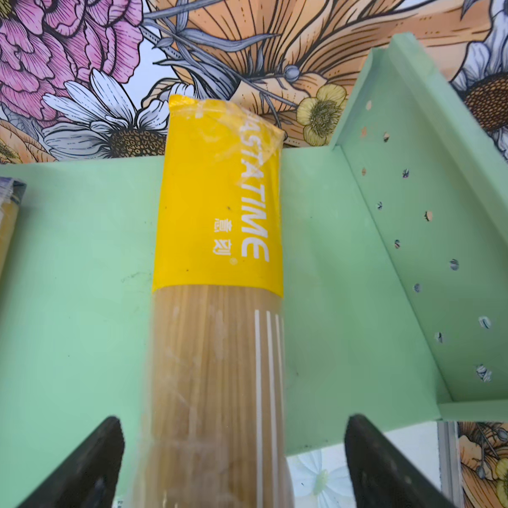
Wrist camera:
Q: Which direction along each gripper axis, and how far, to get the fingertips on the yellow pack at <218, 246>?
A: 6 millimetres to the left, 31 millimetres up, 74 millimetres forward
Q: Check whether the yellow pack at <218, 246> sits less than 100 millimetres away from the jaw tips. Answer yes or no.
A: yes
